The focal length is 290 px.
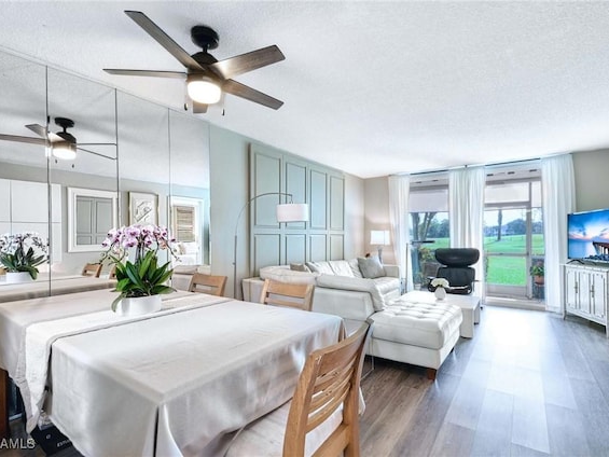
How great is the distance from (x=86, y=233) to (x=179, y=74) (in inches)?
57.2

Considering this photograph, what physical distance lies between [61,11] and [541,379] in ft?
14.0

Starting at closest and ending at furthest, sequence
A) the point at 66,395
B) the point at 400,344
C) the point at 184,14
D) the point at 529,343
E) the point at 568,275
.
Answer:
1. the point at 66,395
2. the point at 184,14
3. the point at 400,344
4. the point at 529,343
5. the point at 568,275

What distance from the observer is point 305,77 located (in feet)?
7.77

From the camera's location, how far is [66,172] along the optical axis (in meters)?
2.24

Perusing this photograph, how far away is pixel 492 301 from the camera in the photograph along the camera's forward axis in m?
5.28

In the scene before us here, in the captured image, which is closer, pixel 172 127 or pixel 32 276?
pixel 32 276

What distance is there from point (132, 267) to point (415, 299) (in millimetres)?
3324

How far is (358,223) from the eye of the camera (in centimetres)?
647

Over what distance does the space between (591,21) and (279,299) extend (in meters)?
2.60

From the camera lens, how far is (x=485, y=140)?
3967 millimetres

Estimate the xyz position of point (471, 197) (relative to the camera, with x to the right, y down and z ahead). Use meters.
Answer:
(3.02, -0.56, 5.30)

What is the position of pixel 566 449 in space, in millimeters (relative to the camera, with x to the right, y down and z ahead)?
(1488, 1258, 1664)

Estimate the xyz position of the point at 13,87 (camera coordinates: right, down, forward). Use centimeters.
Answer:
(-203, -98, 207)

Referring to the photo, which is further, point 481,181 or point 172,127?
point 481,181

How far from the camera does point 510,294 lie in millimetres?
5284

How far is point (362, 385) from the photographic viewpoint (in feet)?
8.01

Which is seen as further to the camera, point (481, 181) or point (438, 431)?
point (481, 181)

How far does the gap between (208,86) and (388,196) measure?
17.0ft

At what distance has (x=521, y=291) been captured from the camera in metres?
5.19

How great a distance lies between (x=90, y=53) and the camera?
2.04 m

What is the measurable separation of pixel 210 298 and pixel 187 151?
1.82 metres

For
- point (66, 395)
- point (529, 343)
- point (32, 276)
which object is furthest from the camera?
point (529, 343)
